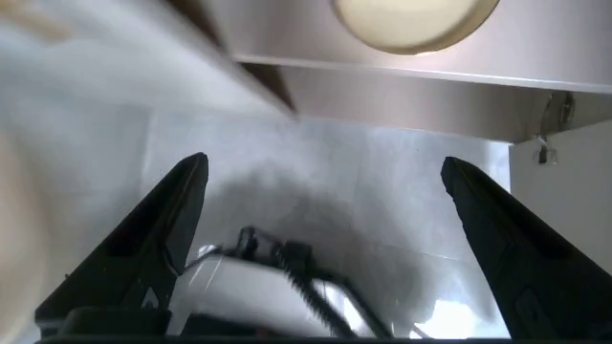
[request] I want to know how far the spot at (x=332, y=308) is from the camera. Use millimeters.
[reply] 487 mm
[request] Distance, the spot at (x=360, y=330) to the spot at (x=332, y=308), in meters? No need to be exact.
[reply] 0.06 m
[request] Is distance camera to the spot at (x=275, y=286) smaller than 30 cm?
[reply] nope
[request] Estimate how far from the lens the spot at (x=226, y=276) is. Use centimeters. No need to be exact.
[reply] 55 cm
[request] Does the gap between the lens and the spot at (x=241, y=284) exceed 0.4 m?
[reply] yep
